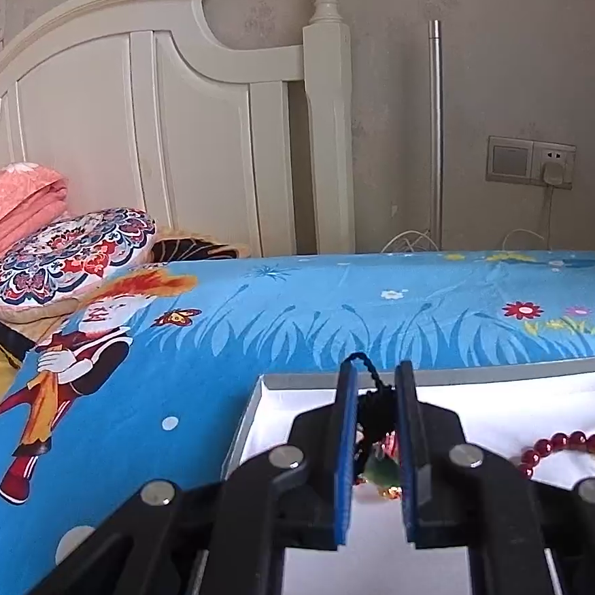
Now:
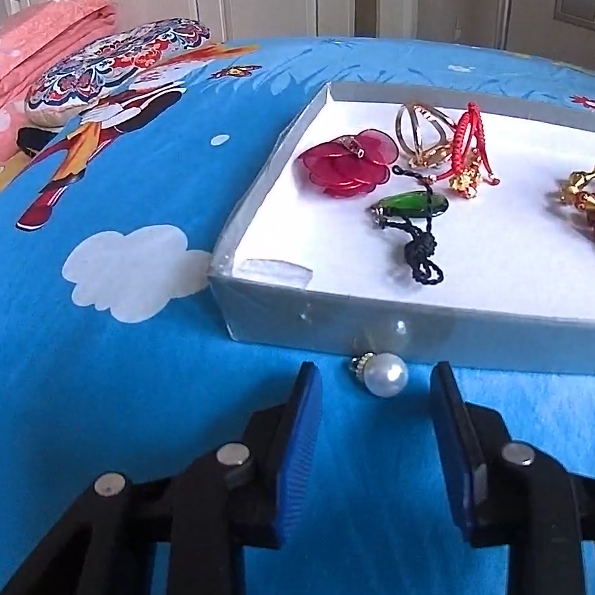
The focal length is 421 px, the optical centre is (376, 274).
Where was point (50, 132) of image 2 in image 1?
[10, 329]
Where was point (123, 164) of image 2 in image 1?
[86, 441]
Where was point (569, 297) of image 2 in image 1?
hidden
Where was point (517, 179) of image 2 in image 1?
hidden
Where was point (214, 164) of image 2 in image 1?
[169, 456]
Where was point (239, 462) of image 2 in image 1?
on the gripper
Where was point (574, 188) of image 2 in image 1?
hidden
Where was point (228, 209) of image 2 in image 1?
hidden
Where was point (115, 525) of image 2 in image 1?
on the gripper
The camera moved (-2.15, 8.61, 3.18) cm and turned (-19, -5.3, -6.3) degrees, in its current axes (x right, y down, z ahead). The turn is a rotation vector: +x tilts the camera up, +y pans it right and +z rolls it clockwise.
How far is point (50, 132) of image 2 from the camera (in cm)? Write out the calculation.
Same point in image 1: (10, 329)
Lens distortion: too large to triangulate
Depth by eye ≈ 50.8 cm
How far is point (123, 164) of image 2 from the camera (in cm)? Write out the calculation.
Same point in image 1: (86, 441)
Lens distortion: too large to triangulate
Depth by eye ≈ 23.5 cm
